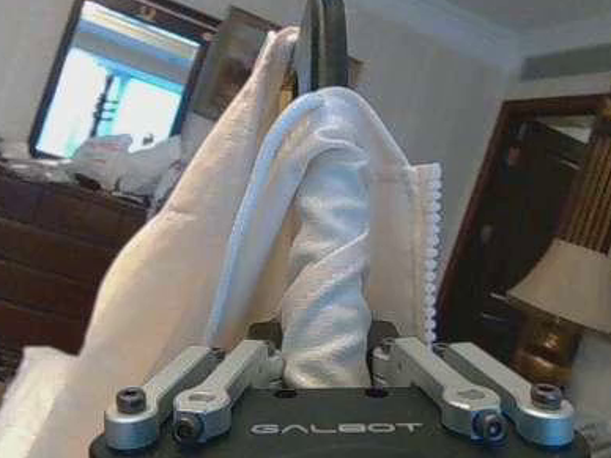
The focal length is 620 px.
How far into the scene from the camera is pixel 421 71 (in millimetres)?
3677

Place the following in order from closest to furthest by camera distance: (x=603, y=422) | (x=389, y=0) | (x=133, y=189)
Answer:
1. (x=603, y=422)
2. (x=133, y=189)
3. (x=389, y=0)

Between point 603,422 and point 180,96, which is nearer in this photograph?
point 603,422

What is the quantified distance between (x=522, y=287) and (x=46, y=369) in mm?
1952

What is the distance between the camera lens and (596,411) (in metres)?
2.60

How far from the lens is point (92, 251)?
2781mm

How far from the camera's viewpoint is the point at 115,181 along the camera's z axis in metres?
2.93

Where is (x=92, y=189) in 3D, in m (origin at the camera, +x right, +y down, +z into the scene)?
(-0.966, -0.179, 2.770)

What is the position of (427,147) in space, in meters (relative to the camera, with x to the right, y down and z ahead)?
(0.737, -0.499, 3.766)

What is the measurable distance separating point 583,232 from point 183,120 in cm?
205.3

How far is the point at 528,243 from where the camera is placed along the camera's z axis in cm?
357.1

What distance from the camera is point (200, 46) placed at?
322.6cm

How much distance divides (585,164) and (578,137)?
1.544 feet

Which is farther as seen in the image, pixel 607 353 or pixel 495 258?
pixel 495 258

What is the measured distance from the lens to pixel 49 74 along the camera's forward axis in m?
3.01

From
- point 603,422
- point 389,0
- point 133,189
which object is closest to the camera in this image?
point 603,422

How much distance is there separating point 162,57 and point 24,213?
1.09 metres

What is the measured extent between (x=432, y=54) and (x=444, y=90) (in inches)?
9.10

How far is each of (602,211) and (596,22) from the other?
105.8cm

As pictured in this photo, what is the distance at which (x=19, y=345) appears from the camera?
2738 millimetres

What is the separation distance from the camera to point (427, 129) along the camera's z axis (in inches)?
147.56

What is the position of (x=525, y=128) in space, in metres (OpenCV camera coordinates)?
(1.334, -0.616, 3.782)
